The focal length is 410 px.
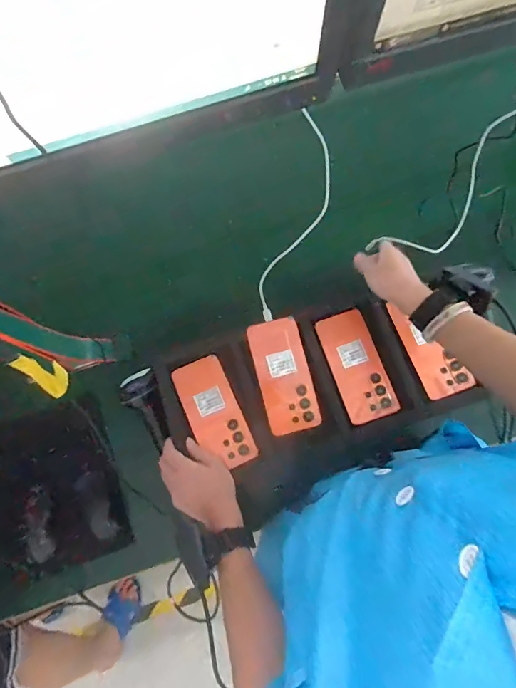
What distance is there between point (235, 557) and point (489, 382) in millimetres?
361

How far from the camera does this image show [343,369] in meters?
0.637

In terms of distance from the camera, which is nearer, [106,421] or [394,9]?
[394,9]

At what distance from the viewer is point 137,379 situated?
0.653 meters

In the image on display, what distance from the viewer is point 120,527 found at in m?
0.669

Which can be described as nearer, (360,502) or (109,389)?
(360,502)

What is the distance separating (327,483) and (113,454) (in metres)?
0.353

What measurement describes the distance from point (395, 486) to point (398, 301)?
0.853 feet

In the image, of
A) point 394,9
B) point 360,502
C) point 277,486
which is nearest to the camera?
point 394,9

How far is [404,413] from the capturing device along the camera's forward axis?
0.617 m

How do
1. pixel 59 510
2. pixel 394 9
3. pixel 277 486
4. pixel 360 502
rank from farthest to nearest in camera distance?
pixel 59 510 > pixel 277 486 > pixel 360 502 > pixel 394 9

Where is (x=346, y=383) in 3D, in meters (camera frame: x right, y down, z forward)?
(0.135, 0.060, 0.632)

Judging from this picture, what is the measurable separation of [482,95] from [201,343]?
54.8cm

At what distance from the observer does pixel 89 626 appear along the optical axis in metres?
1.142

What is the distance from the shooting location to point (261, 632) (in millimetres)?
454

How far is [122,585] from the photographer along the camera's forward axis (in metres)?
1.240

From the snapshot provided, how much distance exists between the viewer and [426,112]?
0.646 m

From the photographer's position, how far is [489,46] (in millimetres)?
551

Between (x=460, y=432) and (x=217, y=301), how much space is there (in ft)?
1.283

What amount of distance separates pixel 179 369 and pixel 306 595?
1.233ft

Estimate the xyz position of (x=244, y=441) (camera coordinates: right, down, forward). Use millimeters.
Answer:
(-21, 145, 610)

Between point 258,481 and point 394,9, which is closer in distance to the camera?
point 394,9

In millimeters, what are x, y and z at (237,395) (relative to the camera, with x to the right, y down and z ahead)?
(-31, 78, 625)
